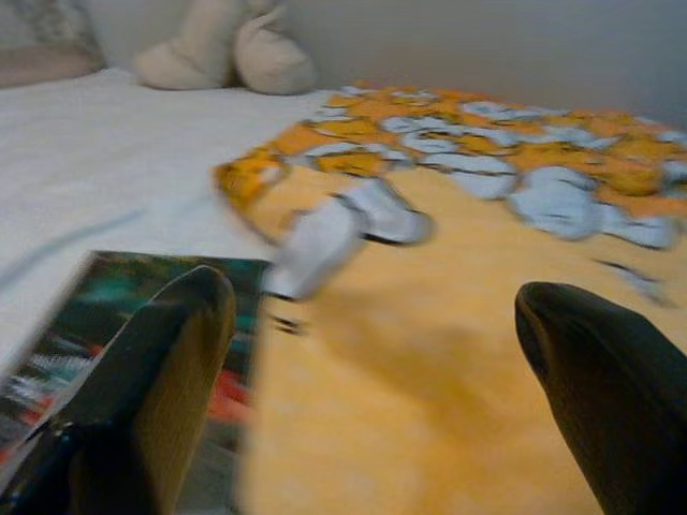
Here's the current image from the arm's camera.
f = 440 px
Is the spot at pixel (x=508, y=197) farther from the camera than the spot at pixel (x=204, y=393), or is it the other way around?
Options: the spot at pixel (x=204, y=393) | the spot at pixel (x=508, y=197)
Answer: the spot at pixel (x=508, y=197)
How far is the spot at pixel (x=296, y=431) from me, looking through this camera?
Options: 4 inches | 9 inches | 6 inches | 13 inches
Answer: 9 inches
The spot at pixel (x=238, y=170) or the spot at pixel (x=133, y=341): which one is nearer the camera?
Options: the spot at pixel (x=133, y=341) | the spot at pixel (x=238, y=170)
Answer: the spot at pixel (x=133, y=341)
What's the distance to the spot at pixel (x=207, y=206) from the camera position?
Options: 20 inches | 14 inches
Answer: 20 inches
